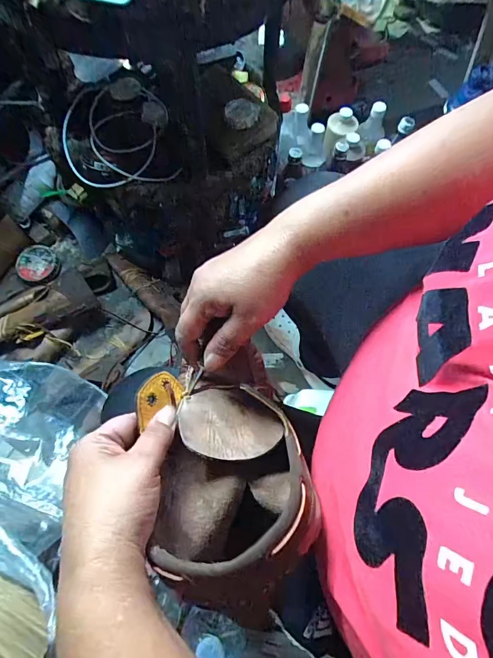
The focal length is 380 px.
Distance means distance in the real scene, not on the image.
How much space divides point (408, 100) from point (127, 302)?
1149 mm

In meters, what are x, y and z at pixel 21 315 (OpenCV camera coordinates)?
(-0.458, -0.028, 0.773)

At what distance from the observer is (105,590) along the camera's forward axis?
0.632ft

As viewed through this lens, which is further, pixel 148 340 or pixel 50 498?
pixel 148 340

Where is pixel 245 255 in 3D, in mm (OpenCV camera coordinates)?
(-1, -56, 293)

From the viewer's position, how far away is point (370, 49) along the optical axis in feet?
3.483

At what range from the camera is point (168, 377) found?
1.022 feet

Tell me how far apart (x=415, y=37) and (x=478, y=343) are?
1.385m

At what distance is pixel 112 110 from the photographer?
687 mm

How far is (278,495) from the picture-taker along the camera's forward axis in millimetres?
280

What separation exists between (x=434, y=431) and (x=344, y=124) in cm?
92.0

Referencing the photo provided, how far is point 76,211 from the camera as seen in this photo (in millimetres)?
896

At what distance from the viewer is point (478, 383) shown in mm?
179

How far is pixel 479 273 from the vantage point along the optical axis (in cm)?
18.2

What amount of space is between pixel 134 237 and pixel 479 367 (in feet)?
2.553

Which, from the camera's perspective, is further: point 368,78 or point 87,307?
point 368,78

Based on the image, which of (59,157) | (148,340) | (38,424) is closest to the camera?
(38,424)

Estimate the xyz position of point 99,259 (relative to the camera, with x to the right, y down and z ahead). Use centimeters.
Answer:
(-34.9, -16.3, 90.0)

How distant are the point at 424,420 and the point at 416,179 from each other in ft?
0.566

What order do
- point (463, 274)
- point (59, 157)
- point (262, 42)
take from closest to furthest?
point (463, 274), point (262, 42), point (59, 157)

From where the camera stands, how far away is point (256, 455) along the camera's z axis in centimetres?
28.3

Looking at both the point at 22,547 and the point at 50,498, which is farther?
the point at 50,498

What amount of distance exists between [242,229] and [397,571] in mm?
788
